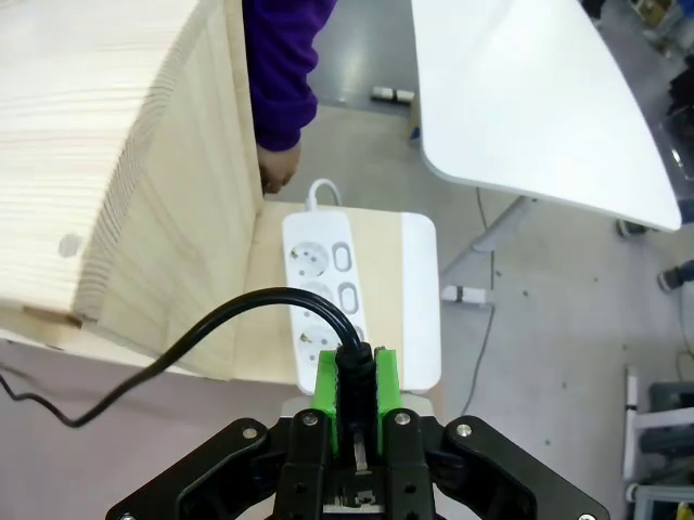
Q1. Report the depth value at the shelf @ (131, 163). Tell me briefly.
A1. 121 mm.

Q2. Could you estimate how far pixel (583, 275) is from the camera? Tell me briefly.
A2. About 1562 mm from the camera.

Q3. In this picture, how far from the camera is pixel (218, 287)? Answer in a sentence.
A3. I'd say 288 mm.

